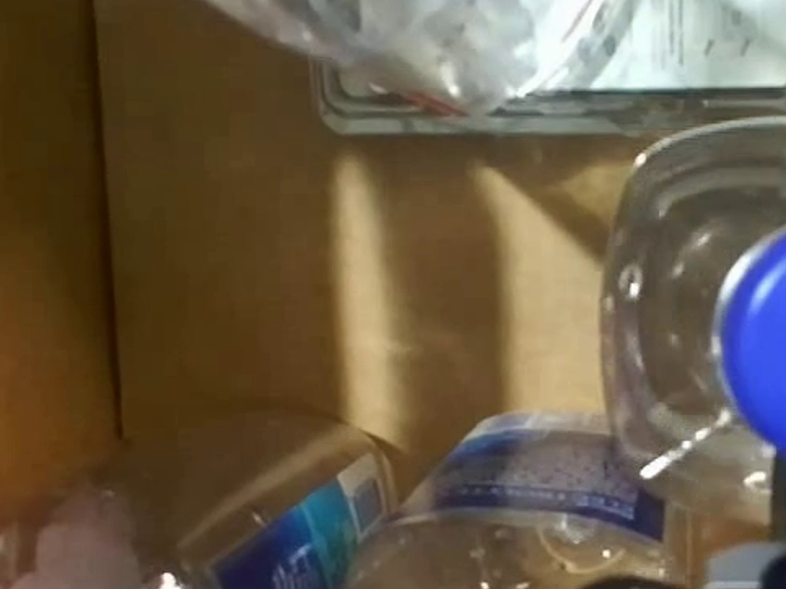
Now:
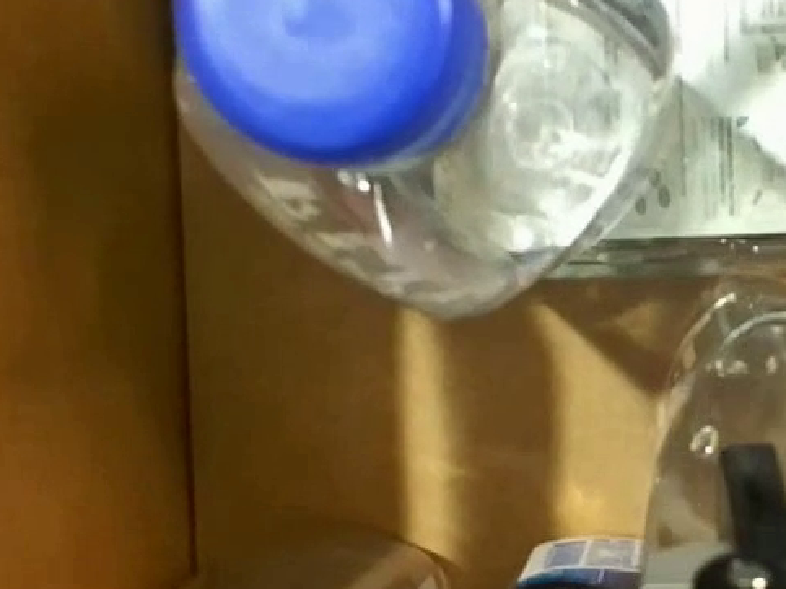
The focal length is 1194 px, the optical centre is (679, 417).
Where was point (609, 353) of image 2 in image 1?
[557, 219]
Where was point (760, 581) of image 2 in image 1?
on the gripper
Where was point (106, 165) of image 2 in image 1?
[7, 1]
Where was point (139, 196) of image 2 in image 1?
[48, 44]
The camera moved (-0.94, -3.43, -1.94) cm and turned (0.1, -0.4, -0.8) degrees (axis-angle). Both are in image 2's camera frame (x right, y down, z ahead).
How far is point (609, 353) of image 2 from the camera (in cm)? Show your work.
Same point in image 1: (557, 219)
Lens distortion: small
With the camera's turn undone = (557, 219) rotated by (-0.1, 0.4, 0.8) degrees = (568, 220)
Disparity in y = 220 − 353 = -133 px
Pixels from centre = 220 − 417 = -197 px
Depth = (focal length × move down − pixels from centre × move ahead) / disparity = (1194 × (-3.43) − (-197) × (-1.94)) / (-133) = (-4095.42 − 382.18) / (-133) = -4477.6 / (-133) = 33.7 cm
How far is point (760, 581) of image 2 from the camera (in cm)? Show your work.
Same point in image 1: it moves with the camera, so can't triangulate
Depth ≈ 12.6 cm
